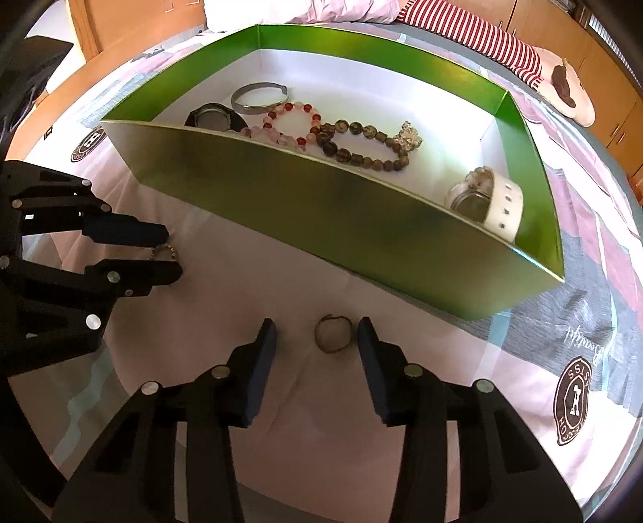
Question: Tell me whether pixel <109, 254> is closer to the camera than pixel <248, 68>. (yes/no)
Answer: Yes

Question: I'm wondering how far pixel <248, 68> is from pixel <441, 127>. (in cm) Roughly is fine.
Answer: 22 cm

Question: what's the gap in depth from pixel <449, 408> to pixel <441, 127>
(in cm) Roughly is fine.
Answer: 14 cm

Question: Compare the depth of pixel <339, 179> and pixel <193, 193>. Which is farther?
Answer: Pixel <193, 193>

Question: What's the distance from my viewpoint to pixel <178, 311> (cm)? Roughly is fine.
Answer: 12 cm

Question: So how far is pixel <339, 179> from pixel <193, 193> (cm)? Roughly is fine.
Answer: 10 cm

